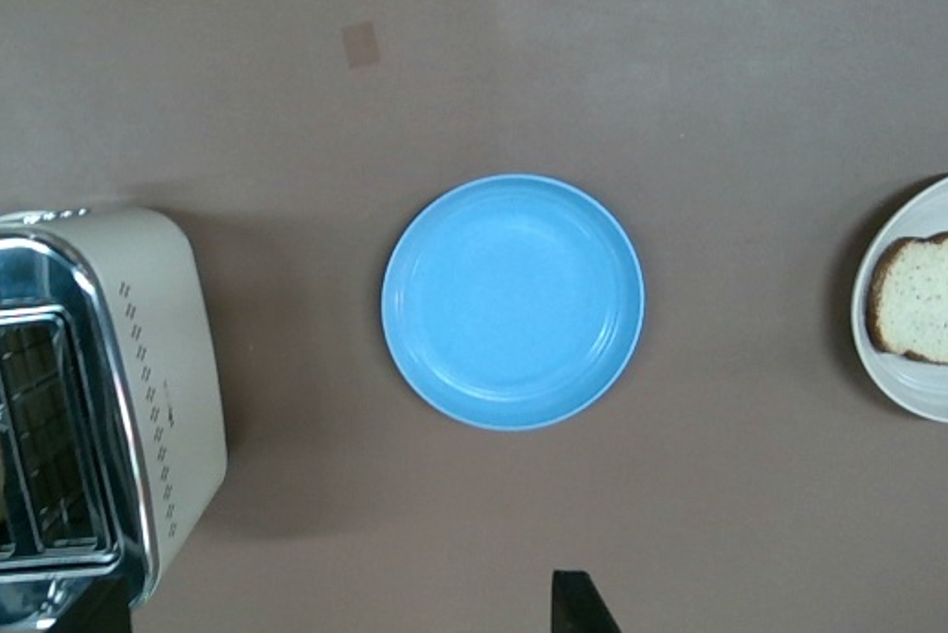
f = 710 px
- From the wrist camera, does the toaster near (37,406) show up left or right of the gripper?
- Left, as far as I can tell.
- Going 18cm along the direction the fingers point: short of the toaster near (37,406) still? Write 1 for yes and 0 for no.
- 1
